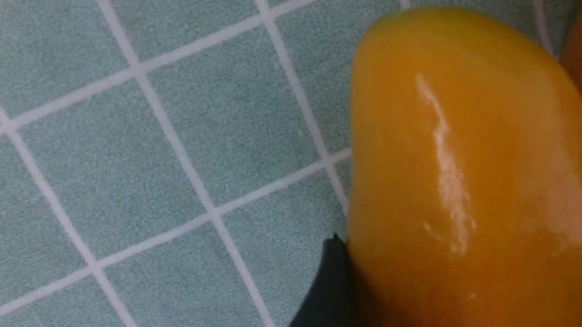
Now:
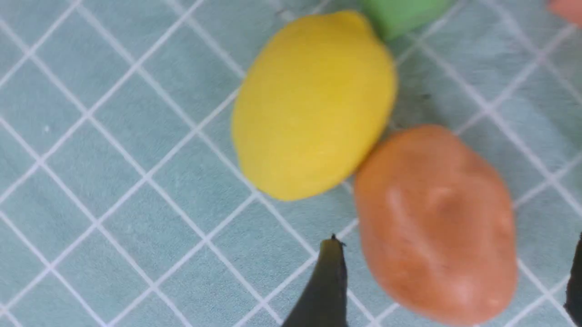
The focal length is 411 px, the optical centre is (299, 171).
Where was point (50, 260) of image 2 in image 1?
out of view
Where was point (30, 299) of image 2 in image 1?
out of view
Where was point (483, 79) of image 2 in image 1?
out of view
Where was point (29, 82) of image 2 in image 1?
out of view
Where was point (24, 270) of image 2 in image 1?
out of view
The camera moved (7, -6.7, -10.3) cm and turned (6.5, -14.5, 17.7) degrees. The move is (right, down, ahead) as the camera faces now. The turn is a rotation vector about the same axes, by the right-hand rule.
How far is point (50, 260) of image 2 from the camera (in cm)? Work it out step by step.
Same point in image 1: out of view, so can't triangulate
Depth ≈ 24.0 cm
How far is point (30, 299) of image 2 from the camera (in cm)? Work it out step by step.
Same point in image 1: out of view, so can't triangulate
Depth ≈ 24.4 cm
